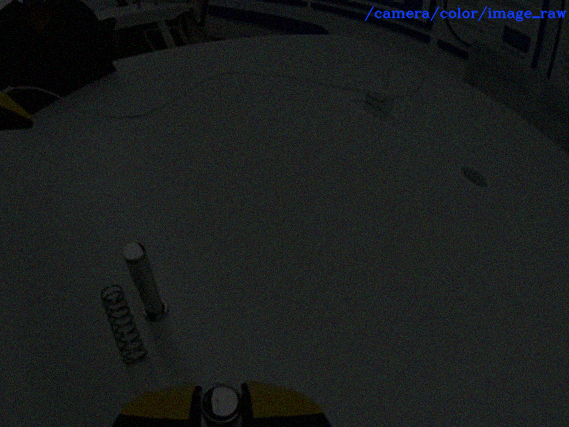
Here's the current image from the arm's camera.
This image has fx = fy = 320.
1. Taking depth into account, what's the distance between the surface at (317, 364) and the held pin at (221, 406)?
3.3 in
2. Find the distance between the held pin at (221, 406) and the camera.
3.8 in
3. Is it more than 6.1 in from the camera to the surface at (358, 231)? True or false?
true
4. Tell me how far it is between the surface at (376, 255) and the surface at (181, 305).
5.8 in
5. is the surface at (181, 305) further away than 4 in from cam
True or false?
true
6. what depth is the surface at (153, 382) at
5.7 in
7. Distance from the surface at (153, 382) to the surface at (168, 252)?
3.8 in
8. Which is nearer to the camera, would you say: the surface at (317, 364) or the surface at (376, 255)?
the surface at (317, 364)
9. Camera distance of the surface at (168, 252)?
8.4 in
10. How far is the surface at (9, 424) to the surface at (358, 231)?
11.1 in
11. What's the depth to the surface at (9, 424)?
3.9 in
